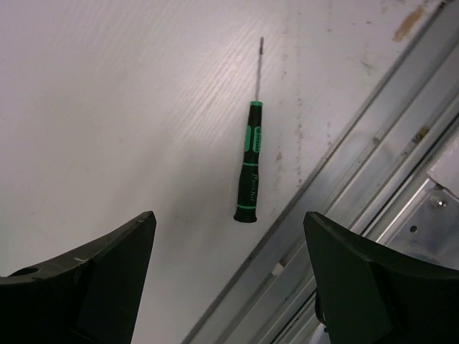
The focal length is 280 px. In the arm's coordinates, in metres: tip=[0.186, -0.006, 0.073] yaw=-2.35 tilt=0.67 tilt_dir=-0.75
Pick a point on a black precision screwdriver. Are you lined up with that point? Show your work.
Black precision screwdriver: pixel (247, 193)
Where the gripper would land if it went straight down: (233, 183)
Error right in the image ≈ 0.013 m
Error up in the image ≈ -0.007 m
Image right, in the arm's axes = (cos(yaw), sin(yaw)) = (cos(-2.35), sin(-2.35)) = (-0.703, -0.711)
Image up, in the arm's axes = (-sin(yaw), cos(yaw)) = (0.711, -0.703)
Move = error right × image right + error up × image up = 0.013 × (-0.703, -0.711) + (-0.007) × (0.711, -0.703) = (-0.014, -0.004) m
New position = tip + move = (0.186, -0.006) + (-0.014, -0.004) = (0.172, -0.010) m
Distance to move = √((-0.014)² + (-0.004)²) = 0.015 m
Lined up (within 0.02 m)? 0.015 < 0.02, so yes
